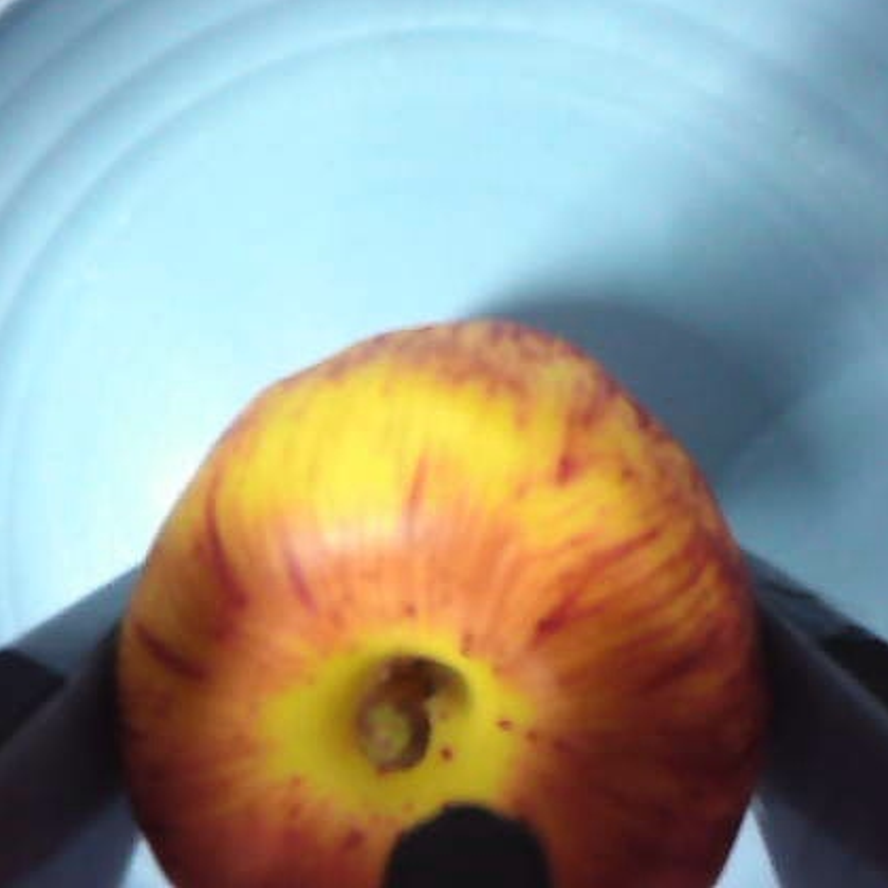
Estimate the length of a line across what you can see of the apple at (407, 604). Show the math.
Physical size: about 5.9 cm
Opposite edges: (130, 604), (751, 604)
Size in pixels = 751 - 130 = 621 px
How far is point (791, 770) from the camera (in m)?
0.103
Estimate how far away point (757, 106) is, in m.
0.136
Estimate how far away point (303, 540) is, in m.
0.082
